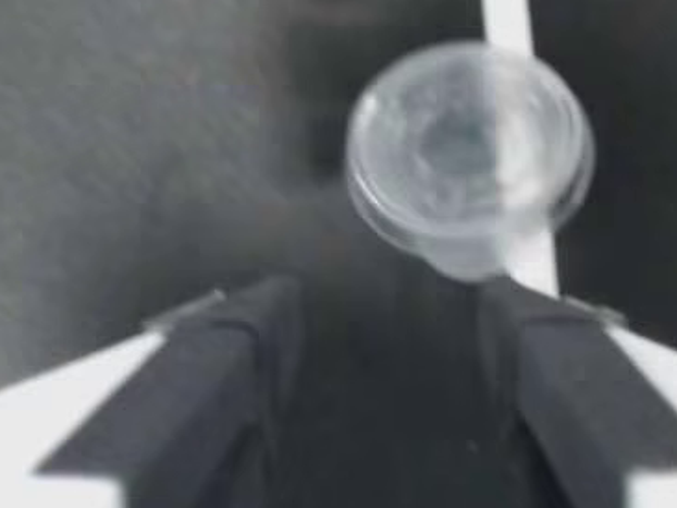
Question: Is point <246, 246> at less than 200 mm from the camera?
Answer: no

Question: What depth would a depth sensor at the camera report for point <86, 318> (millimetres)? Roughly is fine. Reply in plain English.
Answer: In camera coordinates, point <86, 318> has a depth of 260 mm.

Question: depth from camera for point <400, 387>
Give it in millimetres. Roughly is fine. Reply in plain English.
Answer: In camera coordinates, point <400, 387> has a depth of 240 mm.

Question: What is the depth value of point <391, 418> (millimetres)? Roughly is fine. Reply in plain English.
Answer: The distance between the lens and point <391, 418> is 236 mm.

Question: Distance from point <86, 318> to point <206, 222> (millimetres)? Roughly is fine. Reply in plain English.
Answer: The distance of point <206, 222> from point <86, 318> is about 34 mm.

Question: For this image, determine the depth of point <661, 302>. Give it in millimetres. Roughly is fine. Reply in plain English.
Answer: As far as I can tell, point <661, 302> is 240 mm from the camera.

